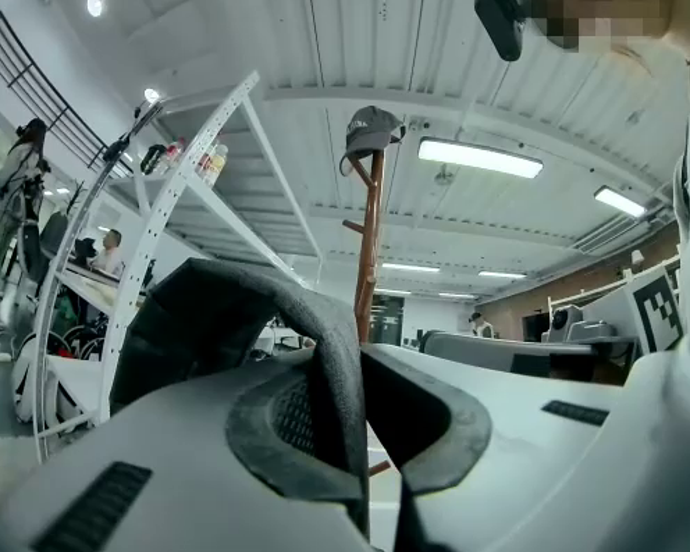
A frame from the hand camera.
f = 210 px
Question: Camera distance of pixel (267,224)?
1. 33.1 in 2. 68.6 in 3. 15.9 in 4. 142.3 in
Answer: 2. 68.6 in

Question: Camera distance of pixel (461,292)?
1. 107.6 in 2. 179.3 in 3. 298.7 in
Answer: 2. 179.3 in

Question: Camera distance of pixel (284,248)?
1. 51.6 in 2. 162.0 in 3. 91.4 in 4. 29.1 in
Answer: 3. 91.4 in

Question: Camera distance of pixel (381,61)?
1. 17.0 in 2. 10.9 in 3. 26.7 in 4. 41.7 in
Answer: 4. 41.7 in

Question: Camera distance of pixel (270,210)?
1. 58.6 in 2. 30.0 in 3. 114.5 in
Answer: 1. 58.6 in

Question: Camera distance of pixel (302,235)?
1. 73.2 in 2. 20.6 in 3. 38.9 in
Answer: 1. 73.2 in

